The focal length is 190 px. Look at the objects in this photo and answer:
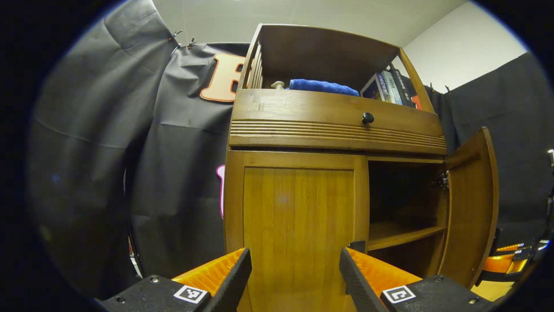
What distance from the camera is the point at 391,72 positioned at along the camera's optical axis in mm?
565

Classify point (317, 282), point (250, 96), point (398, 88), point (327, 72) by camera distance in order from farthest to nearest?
point (327, 72) → point (398, 88) → point (250, 96) → point (317, 282)

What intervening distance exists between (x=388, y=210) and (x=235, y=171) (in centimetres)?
60.9

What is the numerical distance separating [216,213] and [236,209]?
0.374 m

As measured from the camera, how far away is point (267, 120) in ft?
1.152

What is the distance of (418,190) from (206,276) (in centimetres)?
60.3

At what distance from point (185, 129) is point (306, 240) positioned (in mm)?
605

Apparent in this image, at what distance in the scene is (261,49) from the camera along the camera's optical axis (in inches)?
25.02

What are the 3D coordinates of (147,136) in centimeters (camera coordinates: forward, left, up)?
(53.8, 47.3, 8.8)

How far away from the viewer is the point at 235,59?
2.677 feet

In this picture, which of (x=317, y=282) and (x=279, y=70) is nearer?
(x=317, y=282)

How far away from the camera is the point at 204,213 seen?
60.4cm

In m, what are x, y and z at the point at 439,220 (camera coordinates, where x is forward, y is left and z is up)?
(0.322, -0.443, -0.195)

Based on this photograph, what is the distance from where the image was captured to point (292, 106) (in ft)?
1.201

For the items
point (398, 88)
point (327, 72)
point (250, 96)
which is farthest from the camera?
point (327, 72)

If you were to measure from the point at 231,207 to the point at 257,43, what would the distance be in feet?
1.895

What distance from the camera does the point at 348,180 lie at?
324mm

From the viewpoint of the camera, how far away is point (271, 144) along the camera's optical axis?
0.333 metres

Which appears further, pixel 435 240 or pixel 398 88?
pixel 398 88

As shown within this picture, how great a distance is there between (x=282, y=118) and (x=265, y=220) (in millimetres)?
221

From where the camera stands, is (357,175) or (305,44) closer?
(357,175)

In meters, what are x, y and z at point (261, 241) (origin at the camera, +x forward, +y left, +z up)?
(0.292, 0.030, -0.172)

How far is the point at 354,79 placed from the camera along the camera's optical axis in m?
0.765
